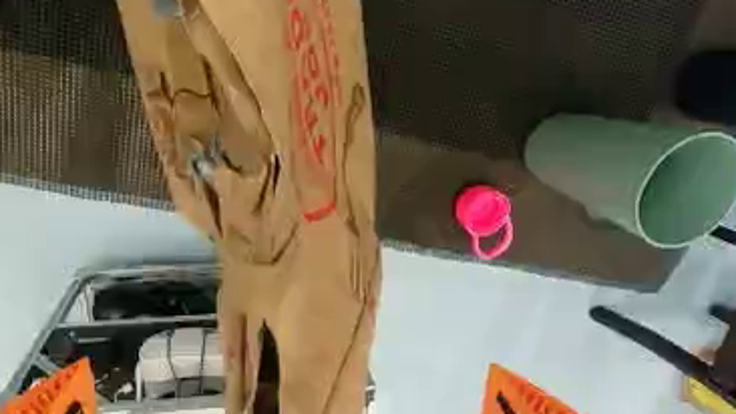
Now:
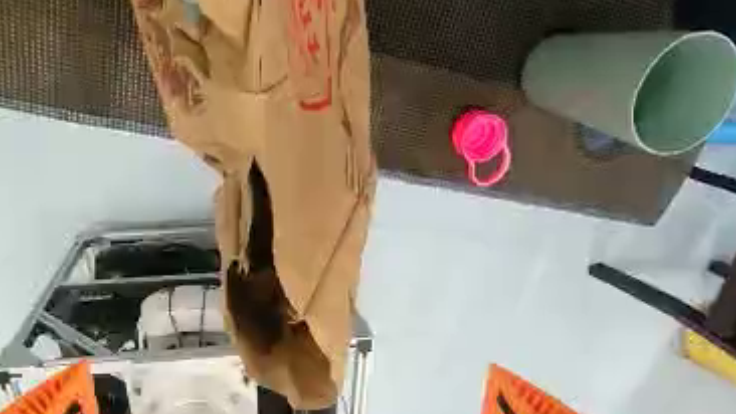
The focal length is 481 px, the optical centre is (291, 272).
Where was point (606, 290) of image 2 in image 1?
[606, 335]
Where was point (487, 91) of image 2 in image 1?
[490, 166]
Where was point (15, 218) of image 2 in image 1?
[16, 260]
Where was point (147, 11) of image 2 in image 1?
[156, 100]
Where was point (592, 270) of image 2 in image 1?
[592, 313]
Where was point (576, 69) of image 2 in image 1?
[579, 155]
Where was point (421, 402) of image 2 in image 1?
out of view
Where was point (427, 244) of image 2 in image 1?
[428, 287]
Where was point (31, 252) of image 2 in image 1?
[31, 293]
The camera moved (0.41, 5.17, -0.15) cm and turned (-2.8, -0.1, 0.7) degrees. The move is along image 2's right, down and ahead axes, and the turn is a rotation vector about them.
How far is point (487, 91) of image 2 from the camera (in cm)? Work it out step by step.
Match in image 1: (490, 166)
Lens distortion: small
Without the rotation = (490, 166) rotated by (2.8, 0.1, -0.7) degrees = (492, 139)
Disparity in y = 139 − 91 = 48 px
Pixels from centre = 139 − 272 = -133 px
Depth = (focal length × move down − pixels from centre × move ahead) / disparity = (481 × 5.17 − (-133) × (-0.15)) / 48 = (2486.77 − 19.95) / 48 = 2466.82 / 48 = 51.4 cm
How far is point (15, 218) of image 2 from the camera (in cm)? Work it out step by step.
Match in image 1: (16, 260)
Lens distortion: small
Without the rotation = (16, 260) rotated by (2.8, 0.1, -0.7) degrees = (16, 240)
Disparity in y = 240 − 218 = 22 px
Pixels from centre = 240 − 272 = -32 px
Depth = (focal length × move down − pixels from centre × move ahead) / disparity = (481 × 5.17 − (-32) × (-0.15)) / 22 = (2486.77 − 4.8) / 22 = 2481.97 / 22 = 112.8 cm
